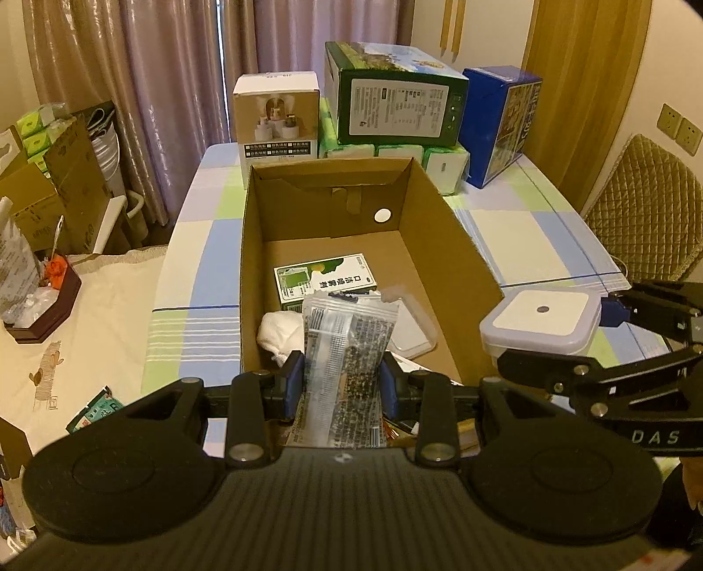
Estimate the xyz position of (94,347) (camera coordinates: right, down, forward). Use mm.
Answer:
(-603, 165, 616)

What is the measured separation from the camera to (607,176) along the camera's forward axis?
82.8 cm

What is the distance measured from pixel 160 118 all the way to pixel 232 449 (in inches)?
64.55

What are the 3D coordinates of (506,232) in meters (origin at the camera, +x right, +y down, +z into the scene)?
(0.287, -0.082, 0.523)

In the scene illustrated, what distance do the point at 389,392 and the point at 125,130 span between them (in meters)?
1.645

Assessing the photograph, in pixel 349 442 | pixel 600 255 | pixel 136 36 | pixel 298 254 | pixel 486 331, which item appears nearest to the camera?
pixel 349 442

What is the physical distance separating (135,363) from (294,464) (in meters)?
0.725

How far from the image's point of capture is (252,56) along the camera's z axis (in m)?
1.125

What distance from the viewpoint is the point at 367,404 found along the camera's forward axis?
137mm

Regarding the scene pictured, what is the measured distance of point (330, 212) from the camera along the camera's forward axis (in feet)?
1.468

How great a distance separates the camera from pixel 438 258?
37.4 cm

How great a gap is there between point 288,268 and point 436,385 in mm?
319

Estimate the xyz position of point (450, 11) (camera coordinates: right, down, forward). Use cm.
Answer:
(35.7, -89.2, 77.9)

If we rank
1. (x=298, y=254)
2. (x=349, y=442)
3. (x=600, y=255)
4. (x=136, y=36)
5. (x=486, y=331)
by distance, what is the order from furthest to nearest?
1. (x=136, y=36)
2. (x=600, y=255)
3. (x=298, y=254)
4. (x=486, y=331)
5. (x=349, y=442)

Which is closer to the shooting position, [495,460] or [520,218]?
[495,460]

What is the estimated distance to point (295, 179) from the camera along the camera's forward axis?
40.2cm

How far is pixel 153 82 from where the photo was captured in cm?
109.5

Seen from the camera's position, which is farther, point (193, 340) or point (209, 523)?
point (193, 340)

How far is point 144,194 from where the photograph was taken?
143.8 centimetres

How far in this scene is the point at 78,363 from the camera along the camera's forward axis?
581 millimetres

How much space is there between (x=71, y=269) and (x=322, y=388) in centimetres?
95.9

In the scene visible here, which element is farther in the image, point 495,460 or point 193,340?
point 193,340

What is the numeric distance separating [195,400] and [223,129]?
1.579 m
